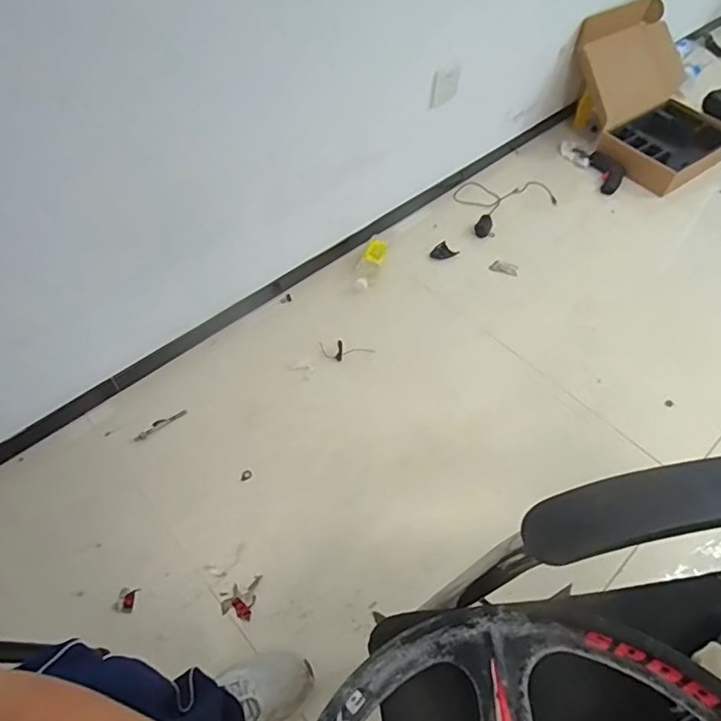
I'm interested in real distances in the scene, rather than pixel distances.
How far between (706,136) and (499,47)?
0.767m

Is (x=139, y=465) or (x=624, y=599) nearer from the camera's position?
(x=624, y=599)

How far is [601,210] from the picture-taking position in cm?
158.0

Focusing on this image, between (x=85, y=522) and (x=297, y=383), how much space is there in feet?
1.583

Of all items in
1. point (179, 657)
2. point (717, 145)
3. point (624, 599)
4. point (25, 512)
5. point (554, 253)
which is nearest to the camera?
point (624, 599)

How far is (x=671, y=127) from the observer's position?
174.2 cm

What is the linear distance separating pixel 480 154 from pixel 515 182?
0.450 ft

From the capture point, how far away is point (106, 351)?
1.065 meters

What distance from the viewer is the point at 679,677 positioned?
1.228 feet

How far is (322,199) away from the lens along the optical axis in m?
1.278

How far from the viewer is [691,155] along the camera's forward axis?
65.51 inches

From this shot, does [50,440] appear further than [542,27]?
No

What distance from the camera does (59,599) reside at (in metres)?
0.926

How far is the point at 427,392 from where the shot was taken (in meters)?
1.220

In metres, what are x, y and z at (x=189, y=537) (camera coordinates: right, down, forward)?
(-0.310, 0.319, 0.988)

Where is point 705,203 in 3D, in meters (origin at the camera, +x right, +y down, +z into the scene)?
(1.023, -0.466, 1.624)

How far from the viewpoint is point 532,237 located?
4.834ft

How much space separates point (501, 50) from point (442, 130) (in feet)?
0.867

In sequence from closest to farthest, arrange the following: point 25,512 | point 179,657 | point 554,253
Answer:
point 179,657 < point 25,512 < point 554,253

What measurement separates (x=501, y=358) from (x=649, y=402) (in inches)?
12.89

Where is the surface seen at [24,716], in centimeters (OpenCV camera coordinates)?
(-19.6, 20.8, 32.0)

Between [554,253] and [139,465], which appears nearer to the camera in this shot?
[139,465]

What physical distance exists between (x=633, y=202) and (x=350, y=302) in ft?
3.158
